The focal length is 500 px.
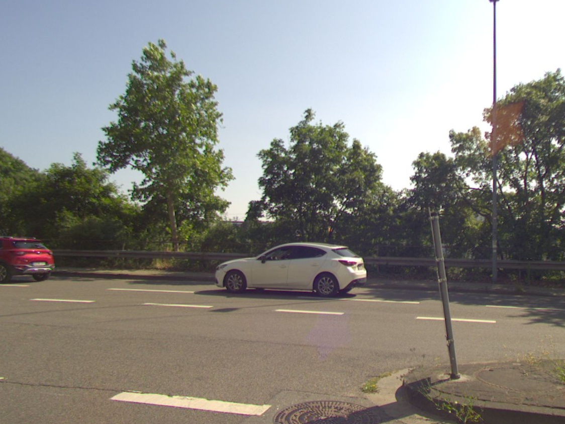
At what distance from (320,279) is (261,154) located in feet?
34.6

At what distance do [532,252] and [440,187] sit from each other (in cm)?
455

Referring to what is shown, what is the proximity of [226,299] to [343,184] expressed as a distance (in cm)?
848

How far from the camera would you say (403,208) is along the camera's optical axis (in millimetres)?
19587

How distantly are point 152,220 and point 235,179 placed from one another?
5238 mm

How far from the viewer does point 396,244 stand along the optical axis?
19.2m

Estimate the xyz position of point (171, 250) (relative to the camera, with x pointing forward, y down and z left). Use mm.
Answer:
(25433, 1825, 5288)

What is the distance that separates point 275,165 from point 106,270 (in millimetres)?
8649

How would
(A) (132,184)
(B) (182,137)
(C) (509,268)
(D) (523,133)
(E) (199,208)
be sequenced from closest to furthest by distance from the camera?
(C) (509,268)
(D) (523,133)
(B) (182,137)
(A) (132,184)
(E) (199,208)

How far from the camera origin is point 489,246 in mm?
19714

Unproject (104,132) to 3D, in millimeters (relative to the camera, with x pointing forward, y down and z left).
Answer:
(24765, -3610, 8147)

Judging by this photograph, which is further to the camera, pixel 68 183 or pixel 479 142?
pixel 68 183

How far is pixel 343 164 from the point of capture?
23.4 m

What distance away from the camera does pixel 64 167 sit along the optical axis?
91.9ft

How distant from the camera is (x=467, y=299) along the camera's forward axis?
44.2ft

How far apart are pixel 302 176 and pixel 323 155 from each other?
1.36 m

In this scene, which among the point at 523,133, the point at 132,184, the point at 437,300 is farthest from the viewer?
the point at 132,184

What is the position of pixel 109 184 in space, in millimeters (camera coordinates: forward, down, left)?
(28780, -1451, 9218)

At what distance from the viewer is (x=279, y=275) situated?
13826 millimetres

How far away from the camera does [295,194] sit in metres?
20.8

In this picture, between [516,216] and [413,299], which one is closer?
[413,299]

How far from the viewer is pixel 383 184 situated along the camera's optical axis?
20.9 meters

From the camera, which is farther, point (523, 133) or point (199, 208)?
point (199, 208)
